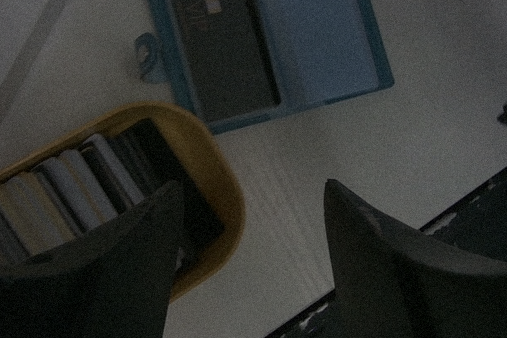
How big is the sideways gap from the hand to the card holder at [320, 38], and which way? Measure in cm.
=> right by 5
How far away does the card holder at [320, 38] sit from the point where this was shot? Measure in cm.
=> 25
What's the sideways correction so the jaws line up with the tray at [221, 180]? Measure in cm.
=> left by 2
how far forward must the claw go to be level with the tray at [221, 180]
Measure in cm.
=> 4
